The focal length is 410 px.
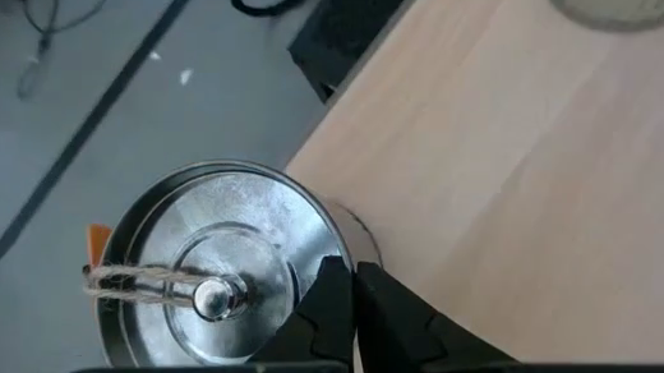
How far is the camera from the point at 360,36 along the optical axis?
0.690 m

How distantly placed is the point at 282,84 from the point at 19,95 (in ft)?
3.719

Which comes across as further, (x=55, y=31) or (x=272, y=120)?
(x=55, y=31)

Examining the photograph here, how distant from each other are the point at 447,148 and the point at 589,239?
0.070 m

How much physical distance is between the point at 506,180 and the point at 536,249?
3.2cm

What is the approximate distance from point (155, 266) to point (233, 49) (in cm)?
140.6

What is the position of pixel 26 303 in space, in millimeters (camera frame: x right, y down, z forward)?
(-1080, 412, 1375)

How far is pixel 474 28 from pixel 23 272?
1726 millimetres

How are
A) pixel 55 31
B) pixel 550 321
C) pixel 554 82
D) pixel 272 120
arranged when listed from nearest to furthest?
pixel 550 321
pixel 554 82
pixel 272 120
pixel 55 31

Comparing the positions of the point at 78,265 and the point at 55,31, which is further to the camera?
the point at 55,31

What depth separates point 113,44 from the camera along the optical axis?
153.2cm

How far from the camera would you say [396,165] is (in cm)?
20.0

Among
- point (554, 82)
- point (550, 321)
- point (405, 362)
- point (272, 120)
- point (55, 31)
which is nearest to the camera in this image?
point (405, 362)

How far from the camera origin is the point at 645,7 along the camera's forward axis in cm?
18.6

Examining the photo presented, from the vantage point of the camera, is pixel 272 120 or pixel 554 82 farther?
pixel 272 120

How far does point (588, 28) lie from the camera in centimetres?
19.5

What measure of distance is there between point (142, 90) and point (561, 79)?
4.968 feet

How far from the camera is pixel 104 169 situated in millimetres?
1422

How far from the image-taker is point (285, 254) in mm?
107

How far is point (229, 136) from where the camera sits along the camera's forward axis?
132.9cm

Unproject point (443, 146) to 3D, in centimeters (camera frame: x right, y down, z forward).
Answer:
(5.2, -1.9, 19.7)

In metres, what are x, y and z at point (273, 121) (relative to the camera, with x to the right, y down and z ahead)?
(-0.184, -0.202, 1.302)

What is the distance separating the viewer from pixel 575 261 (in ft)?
0.576
